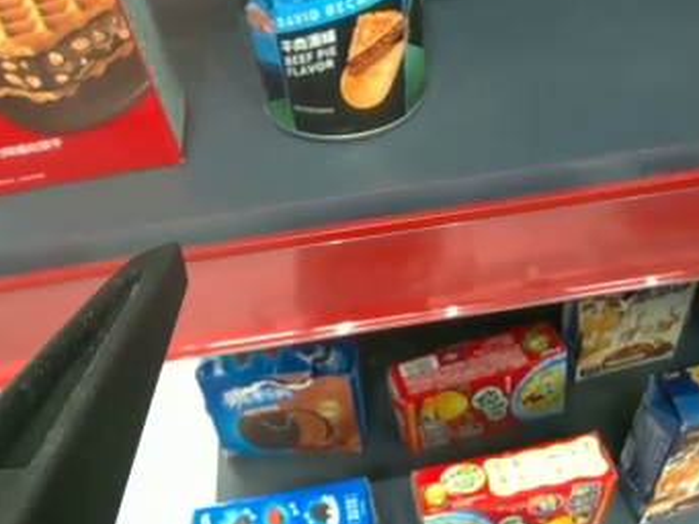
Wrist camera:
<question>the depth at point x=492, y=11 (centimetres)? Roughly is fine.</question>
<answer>30</answer>
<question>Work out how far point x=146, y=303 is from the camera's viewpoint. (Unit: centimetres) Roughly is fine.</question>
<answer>11</answer>
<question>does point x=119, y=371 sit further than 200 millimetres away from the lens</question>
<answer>No</answer>
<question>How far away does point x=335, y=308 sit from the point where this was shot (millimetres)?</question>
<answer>231</answer>
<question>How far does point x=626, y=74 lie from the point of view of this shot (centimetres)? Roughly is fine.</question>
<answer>26</answer>
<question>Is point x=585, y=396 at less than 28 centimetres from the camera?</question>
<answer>No</answer>
